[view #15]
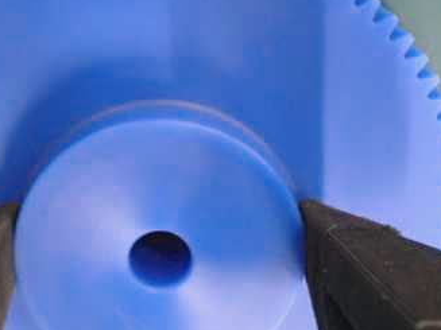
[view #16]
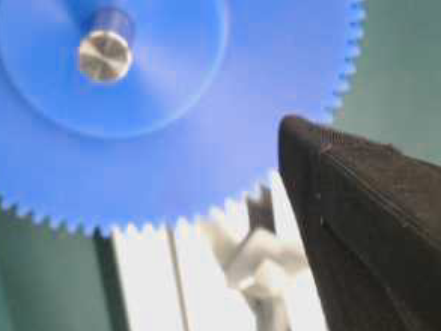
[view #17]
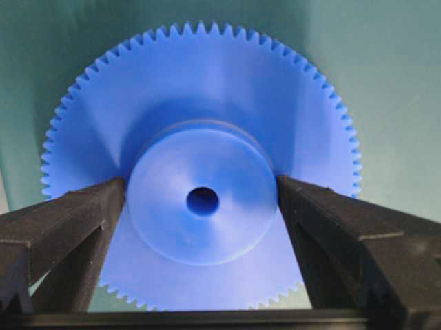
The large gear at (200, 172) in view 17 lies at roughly 0.163 m from the camera.
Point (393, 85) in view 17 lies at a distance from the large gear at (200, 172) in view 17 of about 0.085 m.
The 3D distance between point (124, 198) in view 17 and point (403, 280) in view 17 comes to 0.108 m.
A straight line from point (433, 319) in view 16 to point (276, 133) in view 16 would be 0.118 m long.
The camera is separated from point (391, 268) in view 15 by 0.119 m.
